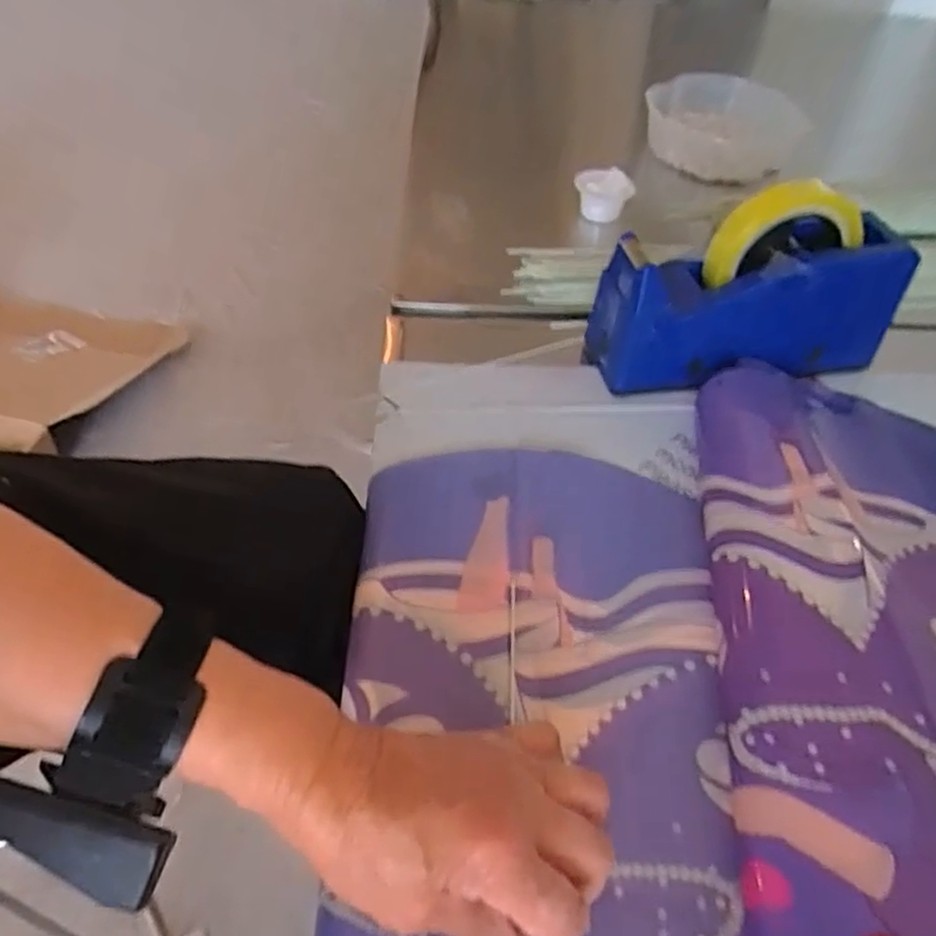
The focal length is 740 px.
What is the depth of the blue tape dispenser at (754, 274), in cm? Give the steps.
Opposite edges: (593, 299), (917, 267)
Real size ≈ 22.2 cm
Size in the image = √((917 − 593)² + (299 − 267)²) = 326 px
Distance from the camera = focal length × real size ÷ size in the image = 740 × 22.2 ÷ 326 = 50.4 cm
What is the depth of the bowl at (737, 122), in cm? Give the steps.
Opposite edges: (647, 114), (809, 129)
Real size ≈ 17.0 cm
Size in the image = √((809 − 647)² + (129 − 114)²) = 163 px
Distance from the camera = focal length × real size ÷ size in the image = 740 × 17.0 ÷ 163 = 77.2 cm
